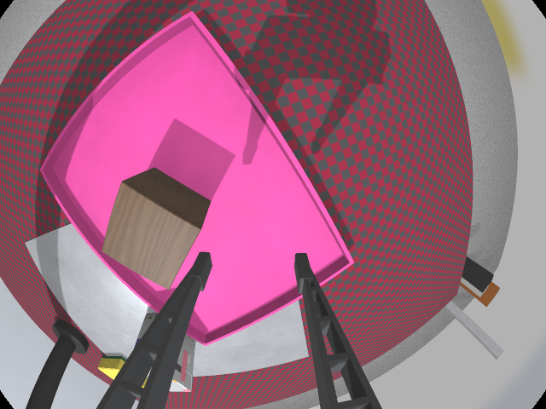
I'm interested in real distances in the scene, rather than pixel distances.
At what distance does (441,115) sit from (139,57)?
0.370 metres

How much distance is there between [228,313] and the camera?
23.3 cm

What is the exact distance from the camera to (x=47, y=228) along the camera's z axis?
155 mm

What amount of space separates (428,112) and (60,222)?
0.499 m

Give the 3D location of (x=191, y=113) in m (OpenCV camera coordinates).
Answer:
(-0.071, -0.079, 0.157)

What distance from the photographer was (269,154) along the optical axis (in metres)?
0.181

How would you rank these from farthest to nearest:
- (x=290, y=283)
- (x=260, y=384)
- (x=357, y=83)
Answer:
(x=260, y=384) → (x=290, y=283) → (x=357, y=83)

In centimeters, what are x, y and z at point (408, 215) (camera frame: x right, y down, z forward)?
(18.7, 1.5, 24.2)

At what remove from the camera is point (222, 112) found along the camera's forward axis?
0.162 metres

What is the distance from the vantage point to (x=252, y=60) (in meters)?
0.155

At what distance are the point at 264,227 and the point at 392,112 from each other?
0.641 ft

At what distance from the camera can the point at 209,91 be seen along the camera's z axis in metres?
0.154

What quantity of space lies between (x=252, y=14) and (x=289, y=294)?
308mm

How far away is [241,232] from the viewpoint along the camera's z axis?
7.88 inches

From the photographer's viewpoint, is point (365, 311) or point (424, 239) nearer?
point (424, 239)

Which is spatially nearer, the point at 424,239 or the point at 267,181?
the point at 267,181

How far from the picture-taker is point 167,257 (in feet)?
0.420
